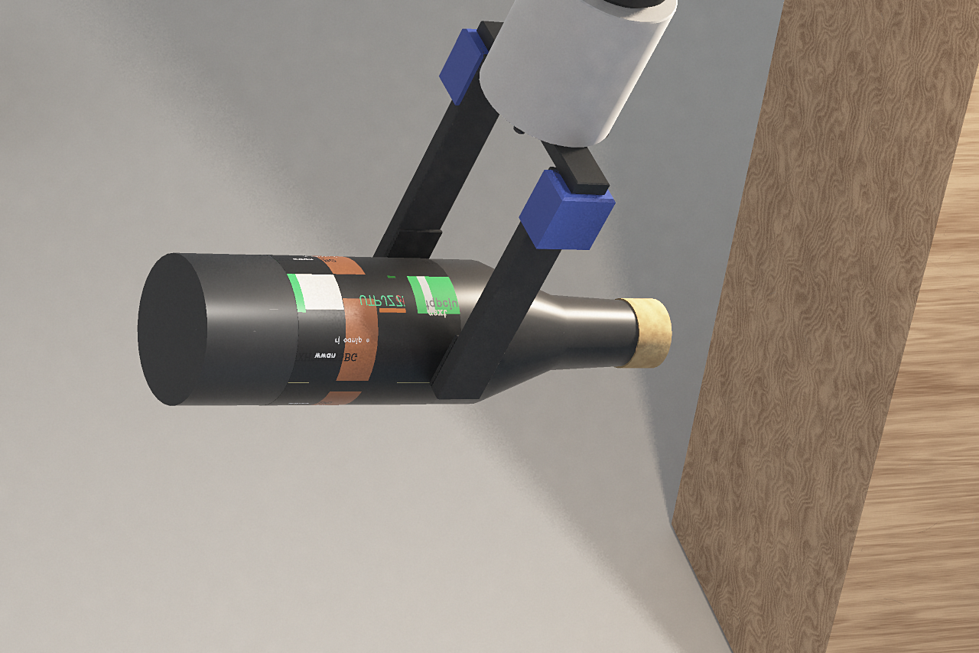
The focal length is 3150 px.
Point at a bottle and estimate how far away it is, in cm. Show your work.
Location: (358, 329)
Edge pixels: (404, 258), (404, 404)
Size in the image = 404 - 258 = 146 px
Real size ≈ 5.9 cm
Depth = focal length × real size / size in the image = 3150 × 5.9 / 146 = 127.3 cm
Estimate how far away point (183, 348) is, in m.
1.23
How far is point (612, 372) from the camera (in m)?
2.84
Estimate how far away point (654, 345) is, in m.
1.34
